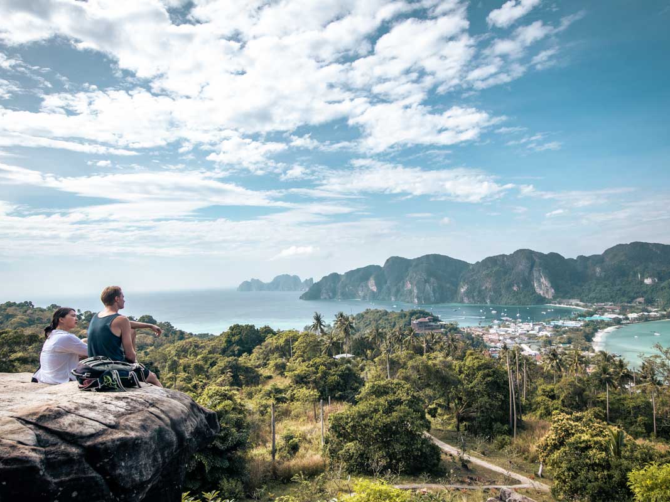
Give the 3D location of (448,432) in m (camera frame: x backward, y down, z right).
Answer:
(-22.84, 12.12, 7.59)

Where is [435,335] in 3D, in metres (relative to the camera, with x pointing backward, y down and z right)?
(-51.45, 12.80, 15.08)

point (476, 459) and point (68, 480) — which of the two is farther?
point (476, 459)

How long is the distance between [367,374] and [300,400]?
40.7 feet

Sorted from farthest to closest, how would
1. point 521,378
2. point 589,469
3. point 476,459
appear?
point 521,378
point 476,459
point 589,469

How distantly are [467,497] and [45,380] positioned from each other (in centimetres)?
1273

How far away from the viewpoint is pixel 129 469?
3172 millimetres

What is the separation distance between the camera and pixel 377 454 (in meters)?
13.7

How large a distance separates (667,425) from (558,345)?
55087 mm

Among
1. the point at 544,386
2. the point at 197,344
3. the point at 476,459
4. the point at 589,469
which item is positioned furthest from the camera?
the point at 197,344

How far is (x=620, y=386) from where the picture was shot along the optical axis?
3261 cm

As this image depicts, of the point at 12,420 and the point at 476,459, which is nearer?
the point at 12,420

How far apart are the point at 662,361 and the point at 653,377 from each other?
265 inches

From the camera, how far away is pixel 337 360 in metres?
32.2

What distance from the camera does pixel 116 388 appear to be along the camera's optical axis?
3.76 meters

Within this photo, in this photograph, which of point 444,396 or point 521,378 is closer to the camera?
point 444,396

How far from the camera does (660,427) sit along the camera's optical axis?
24.0m

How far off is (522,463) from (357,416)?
9.94 meters

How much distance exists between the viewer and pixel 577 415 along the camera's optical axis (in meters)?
17.0

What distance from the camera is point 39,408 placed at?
3.03 metres

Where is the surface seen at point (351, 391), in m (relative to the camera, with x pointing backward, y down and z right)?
(-26.39, 10.77, 1.28)

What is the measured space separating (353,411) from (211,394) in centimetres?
601

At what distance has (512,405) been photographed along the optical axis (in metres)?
23.6
